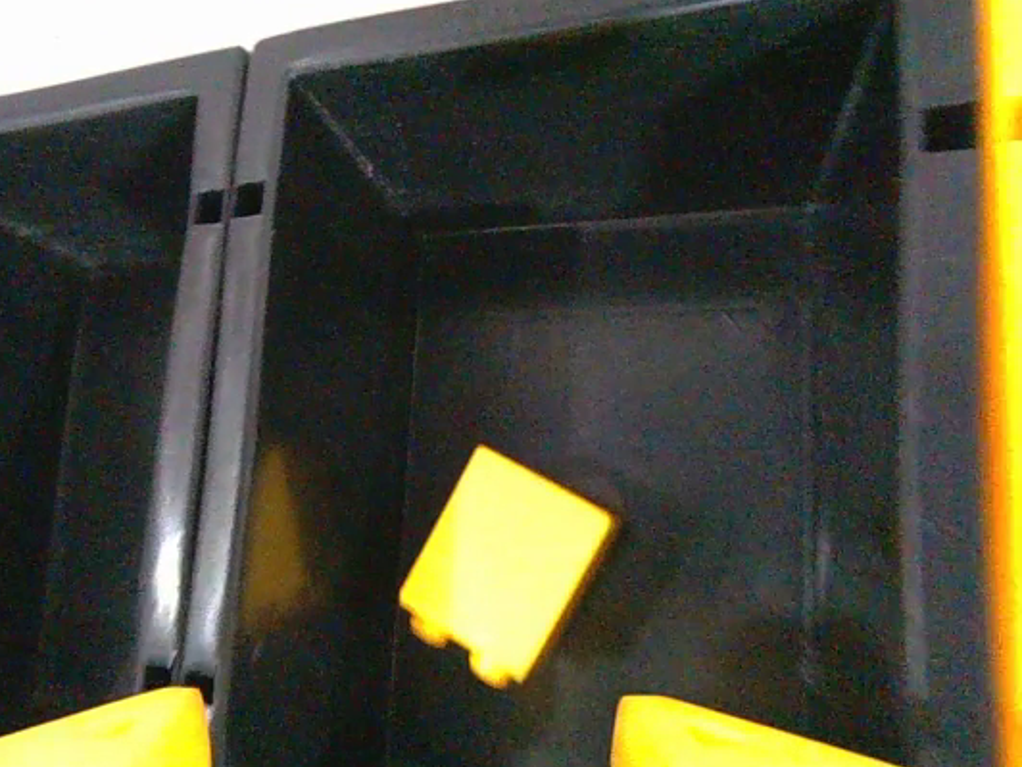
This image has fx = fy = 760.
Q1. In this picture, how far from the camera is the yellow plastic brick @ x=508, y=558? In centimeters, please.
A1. 16.2

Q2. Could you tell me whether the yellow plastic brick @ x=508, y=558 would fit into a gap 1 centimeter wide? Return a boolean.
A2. False

